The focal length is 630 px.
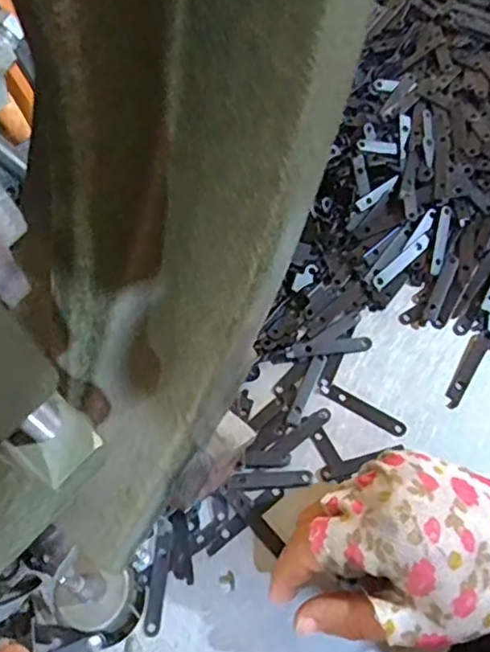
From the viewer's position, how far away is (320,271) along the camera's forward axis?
41.4cm

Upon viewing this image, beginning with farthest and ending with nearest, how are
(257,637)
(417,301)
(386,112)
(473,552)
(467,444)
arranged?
(386,112), (417,301), (467,444), (257,637), (473,552)

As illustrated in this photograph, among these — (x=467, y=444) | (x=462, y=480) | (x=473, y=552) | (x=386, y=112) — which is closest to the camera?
(x=473, y=552)

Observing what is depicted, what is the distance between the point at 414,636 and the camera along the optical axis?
0.268m

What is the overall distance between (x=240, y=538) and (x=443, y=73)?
35.5 cm

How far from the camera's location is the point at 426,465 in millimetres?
296

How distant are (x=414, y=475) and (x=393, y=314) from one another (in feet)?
0.476

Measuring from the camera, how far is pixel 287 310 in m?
0.404

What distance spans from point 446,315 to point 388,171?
0.106 m

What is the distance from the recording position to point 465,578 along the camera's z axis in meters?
0.257

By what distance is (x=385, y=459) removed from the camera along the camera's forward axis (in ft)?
0.999

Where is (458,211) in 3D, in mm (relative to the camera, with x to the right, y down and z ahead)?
(141, -76, 424)

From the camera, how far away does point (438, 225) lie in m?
0.418

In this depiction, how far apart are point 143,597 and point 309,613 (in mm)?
98

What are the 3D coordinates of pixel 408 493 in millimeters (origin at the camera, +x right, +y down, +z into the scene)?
(70, 72, 272)

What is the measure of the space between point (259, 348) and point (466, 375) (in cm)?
12.6

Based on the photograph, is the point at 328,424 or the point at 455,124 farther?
the point at 455,124

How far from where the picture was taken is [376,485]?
28.1cm

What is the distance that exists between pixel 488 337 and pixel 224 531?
198 millimetres

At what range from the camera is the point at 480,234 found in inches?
16.55

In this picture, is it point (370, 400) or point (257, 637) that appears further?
point (370, 400)

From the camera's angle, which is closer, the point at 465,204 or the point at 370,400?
the point at 370,400

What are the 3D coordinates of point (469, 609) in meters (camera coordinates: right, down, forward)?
(0.092, 0.116, 0.259)
